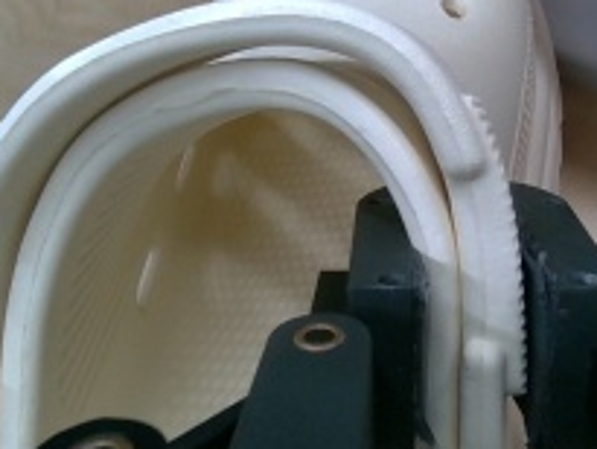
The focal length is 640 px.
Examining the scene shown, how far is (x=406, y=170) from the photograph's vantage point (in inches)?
3.35

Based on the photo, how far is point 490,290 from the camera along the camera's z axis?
78 millimetres

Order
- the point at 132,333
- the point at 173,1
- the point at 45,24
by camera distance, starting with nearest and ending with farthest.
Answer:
1. the point at 132,333
2. the point at 173,1
3. the point at 45,24

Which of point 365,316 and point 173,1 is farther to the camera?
point 173,1

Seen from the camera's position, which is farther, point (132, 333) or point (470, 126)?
point (132, 333)

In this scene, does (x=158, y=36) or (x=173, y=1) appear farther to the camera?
(x=173, y=1)

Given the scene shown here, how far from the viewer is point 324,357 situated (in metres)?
0.068

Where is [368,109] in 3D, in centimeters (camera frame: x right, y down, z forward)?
(1.0, -1.6, 8.8)

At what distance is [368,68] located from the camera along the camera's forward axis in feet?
0.290

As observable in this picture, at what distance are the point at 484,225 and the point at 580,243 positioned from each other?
0.014 metres

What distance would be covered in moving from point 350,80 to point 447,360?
0.133 feet

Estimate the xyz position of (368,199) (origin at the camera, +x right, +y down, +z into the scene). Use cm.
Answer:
(1.1, -0.4, 10.0)

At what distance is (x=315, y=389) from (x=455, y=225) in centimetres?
3.1

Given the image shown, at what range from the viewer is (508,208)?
0.263 ft

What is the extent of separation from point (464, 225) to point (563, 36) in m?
0.149

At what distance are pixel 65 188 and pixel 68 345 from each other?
0.033 m

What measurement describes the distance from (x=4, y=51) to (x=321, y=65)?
1.050ft

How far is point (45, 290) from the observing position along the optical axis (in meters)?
0.108

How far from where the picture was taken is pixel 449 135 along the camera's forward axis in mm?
80

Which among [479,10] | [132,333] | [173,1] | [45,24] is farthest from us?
[45,24]

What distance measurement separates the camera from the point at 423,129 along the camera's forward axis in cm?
8.7

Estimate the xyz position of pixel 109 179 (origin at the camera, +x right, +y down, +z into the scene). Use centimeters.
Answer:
(-2.9, -0.7, 10.7)

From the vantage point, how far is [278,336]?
0.073 meters
